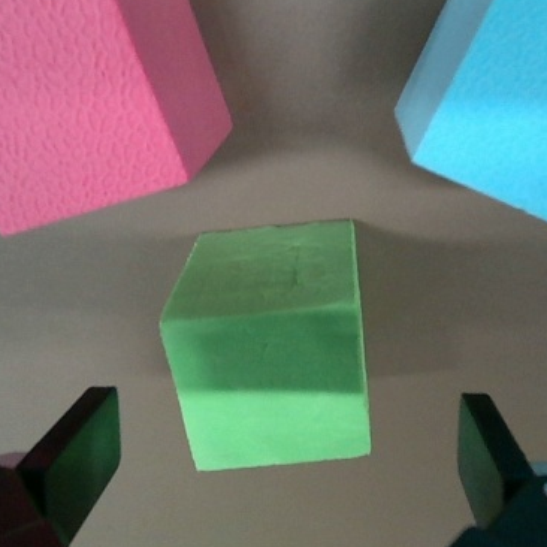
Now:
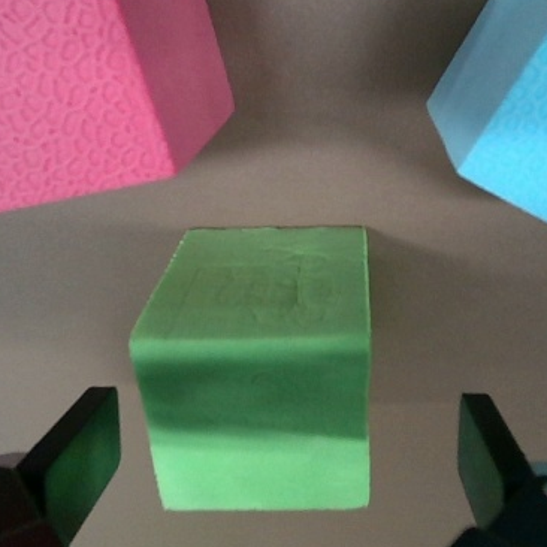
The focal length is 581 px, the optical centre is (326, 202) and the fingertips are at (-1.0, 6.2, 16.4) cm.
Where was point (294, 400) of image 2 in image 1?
[300, 363]
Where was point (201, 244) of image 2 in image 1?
[212, 244]
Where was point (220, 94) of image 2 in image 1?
[220, 114]
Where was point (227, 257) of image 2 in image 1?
[236, 253]
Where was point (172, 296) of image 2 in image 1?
[192, 286]
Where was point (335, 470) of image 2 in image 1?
[339, 423]
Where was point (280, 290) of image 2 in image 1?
[281, 275]
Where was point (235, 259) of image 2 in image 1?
[242, 253]
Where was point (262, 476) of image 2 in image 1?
[277, 433]
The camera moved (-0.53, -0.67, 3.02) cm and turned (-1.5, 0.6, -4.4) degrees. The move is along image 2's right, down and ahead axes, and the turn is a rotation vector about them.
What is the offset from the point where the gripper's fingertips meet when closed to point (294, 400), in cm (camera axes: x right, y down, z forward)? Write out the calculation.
Same point in image 1: (300, 363)
Lens distortion: small
Corrected for the turn = (300, 363) rotated by (1.5, -0.6, 4.4) degrees = (282, 344)
Disparity in y = 344 - 400 = -56 px
Pixels from centre = 344 - 202 = 142 px
Depth = (focal length × move down - pixels from centre × move ahead) / disparity = (581 × (-0.67) - 142 × 3.02) / (-56) = (-389.27 - 428.84) / (-56) = -818.11 / (-56) = 14.6 cm
Right of the camera = (x - centre x) × depth / focal length = (294 - 326) × 14.6 / 581 = -0.8 cm
Down from the camera = (y - centre y) × depth / focal length = (400 - 202) × 14.6 / 581 = 5.0 cm
From the fingertips = (right, down, depth) - fingertips = (-0.8, 5.0, 14.6) - (-1.0, 6.2, 16.4) = (0.2, -1.2, -1.8) cm
Would the fingertips close on that exact spot? maybe
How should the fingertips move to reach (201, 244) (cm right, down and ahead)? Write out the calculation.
Same point in image 1: (212, 244)
Lens distortion: small
Corrected for the turn = (212, 244) rotated by (1.5, -0.6, 4.4) degrees = (204, 220)
Disparity in y = 220 - 244 = -24 px
Pixels from centre = 220 - 202 = 18 px
Depth = (focal length × move down - pixels from centre × move ahead) / disparity = (581 × (-0.67) - 18 × 3.02) / (-24) = (-389.27 - 54.36) / (-24) = -443.63 / (-24) = 18.5 cm
Right of the camera = (x - centre x) × depth / focal length = (201 - 326) × 18.5 / 581 = -4.0 cm
Down from the camera = (y - centre y) × depth / focal length = (244 - 202) × 18.5 / 581 = 1.3 cm
From the fingertips = (right, down, depth) - fingertips = (-4.0, 1.3, 18.5) - (-1.0, 6.2, 16.4) = (-3.0, -4.9, 2.1) cm
Would the fingertips close on that exact spot? no
